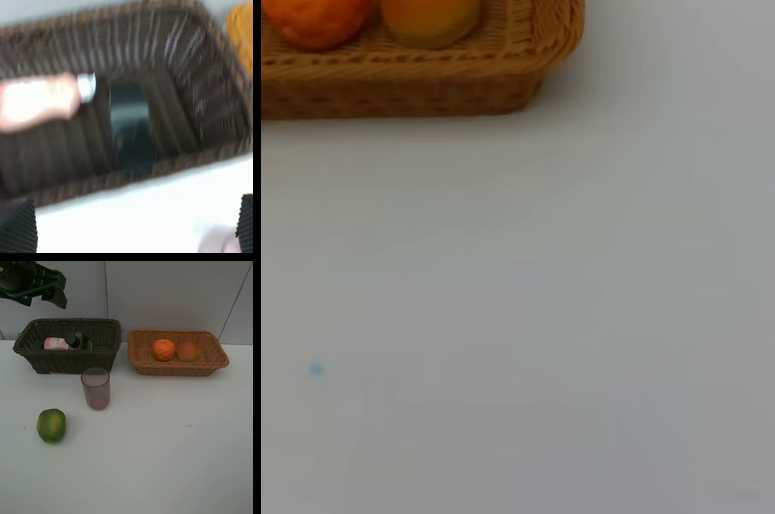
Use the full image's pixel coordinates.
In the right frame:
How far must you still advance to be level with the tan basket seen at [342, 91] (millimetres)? Looks like 412 mm.
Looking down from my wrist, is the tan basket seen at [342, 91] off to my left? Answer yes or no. yes
